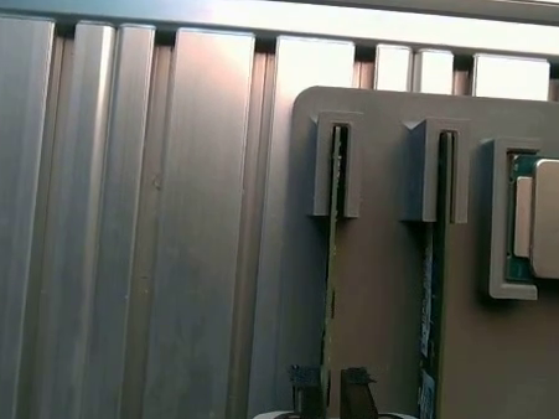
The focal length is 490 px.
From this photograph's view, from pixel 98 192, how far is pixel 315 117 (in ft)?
0.294

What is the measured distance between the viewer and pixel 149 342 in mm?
192

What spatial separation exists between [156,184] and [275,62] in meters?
0.067

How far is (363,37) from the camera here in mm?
193

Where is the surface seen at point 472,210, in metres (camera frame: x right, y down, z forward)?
(0.073, 0.000, 0.181)

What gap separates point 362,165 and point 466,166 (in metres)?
0.040

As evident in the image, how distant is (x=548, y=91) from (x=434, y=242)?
85 mm

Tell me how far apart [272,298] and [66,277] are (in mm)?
80

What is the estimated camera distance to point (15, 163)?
0.195 metres

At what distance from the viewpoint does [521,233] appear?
169 millimetres

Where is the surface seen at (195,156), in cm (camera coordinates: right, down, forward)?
(-3.3, -2.1, 19.3)

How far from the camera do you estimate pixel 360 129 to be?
0.164 m

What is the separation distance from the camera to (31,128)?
0.195 metres

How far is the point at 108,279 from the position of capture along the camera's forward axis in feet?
0.635

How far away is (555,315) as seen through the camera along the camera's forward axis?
18.0cm

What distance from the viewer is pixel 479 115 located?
184mm

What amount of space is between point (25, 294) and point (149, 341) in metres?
0.051

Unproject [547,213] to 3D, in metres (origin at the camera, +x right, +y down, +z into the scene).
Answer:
(0.095, 0.002, 0.167)
